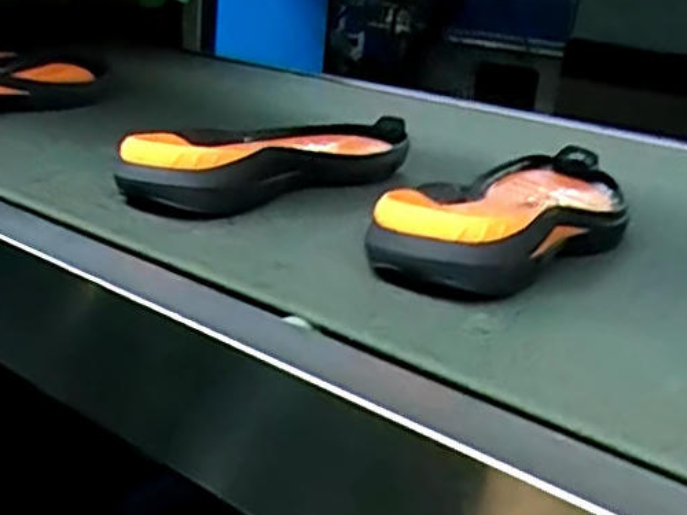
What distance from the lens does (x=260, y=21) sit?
153.3cm

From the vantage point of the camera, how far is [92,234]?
54.1 centimetres

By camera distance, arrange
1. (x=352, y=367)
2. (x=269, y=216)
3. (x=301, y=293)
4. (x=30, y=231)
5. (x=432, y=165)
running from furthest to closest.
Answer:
1. (x=432, y=165)
2. (x=269, y=216)
3. (x=30, y=231)
4. (x=301, y=293)
5. (x=352, y=367)

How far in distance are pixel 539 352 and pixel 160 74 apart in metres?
0.59

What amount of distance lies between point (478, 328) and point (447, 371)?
0.195 ft

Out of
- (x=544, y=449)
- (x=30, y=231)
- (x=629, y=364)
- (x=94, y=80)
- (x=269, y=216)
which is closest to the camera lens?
(x=544, y=449)

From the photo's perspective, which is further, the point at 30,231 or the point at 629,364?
the point at 30,231

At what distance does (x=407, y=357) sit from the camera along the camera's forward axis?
0.42 metres

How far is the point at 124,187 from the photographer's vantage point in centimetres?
58.6

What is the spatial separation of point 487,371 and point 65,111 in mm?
612

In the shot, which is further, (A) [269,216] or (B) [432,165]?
(B) [432,165]

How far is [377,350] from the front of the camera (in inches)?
16.51

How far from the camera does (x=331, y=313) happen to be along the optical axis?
45.8 centimetres

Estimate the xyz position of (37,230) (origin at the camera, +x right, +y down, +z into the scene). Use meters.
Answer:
(-0.202, -0.018, 0.540)

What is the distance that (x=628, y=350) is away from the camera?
0.46 metres

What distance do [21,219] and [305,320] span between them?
238 mm

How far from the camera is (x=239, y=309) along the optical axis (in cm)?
44.6

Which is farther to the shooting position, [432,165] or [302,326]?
[432,165]

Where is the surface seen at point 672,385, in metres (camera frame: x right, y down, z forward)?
(0.164, 0.064, 0.423)

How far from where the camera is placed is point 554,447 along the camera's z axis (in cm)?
34.9

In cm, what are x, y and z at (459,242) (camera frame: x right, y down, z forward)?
(6.6, -0.9, 47.5)

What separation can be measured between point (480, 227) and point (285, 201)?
0.20m

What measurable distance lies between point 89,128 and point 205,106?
5.01 inches
